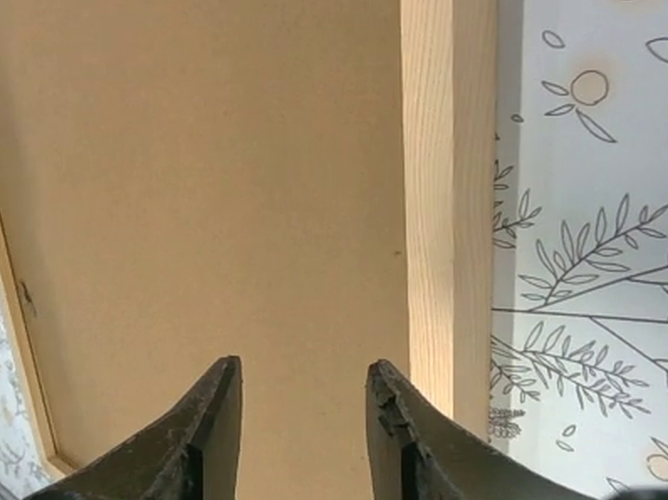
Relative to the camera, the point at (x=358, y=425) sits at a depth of 0.226 metres.
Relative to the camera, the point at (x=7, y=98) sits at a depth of 0.344 metres.
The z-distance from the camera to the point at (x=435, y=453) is 0.089 metres.
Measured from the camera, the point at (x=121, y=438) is 0.363 metres away.
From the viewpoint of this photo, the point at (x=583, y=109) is 0.160 metres away.
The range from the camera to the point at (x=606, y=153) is 0.158 metres.
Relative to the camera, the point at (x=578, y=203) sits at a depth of 0.166 metres.
